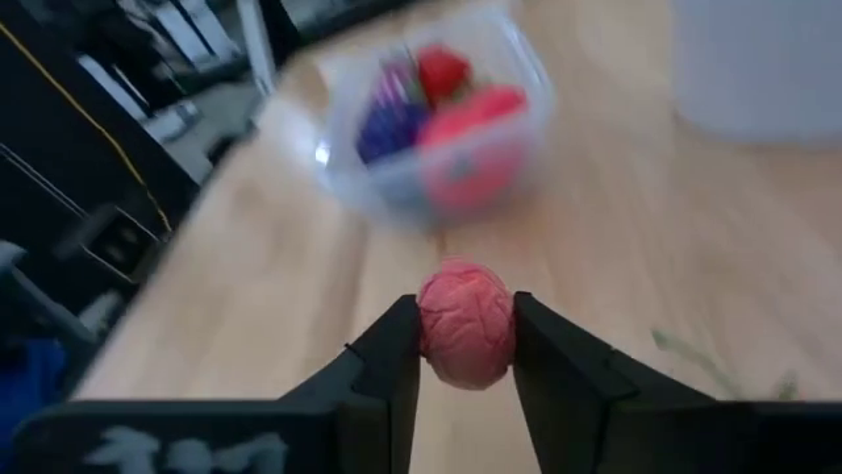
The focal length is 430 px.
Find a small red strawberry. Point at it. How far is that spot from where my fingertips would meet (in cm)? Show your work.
Where the fingertips would meet: pixel (464, 311), depth ≈ 10.9 cm
Small red strawberry: pixel (442, 66), depth ≈ 25.7 cm
Ahead = object depth - fingertip depth = 25.7 - 10.9 = 14.8 cm
Right of the fingertips ≈ 0.1 cm
Down from the fingertips ≈ -12.2 cm
Distance = √(ahead² + right² + down²) = √(14.8² + 0.1² + (-12.2)²) = 19.2 cm
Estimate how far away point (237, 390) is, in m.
0.203
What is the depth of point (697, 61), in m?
0.189
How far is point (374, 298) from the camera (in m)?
0.213
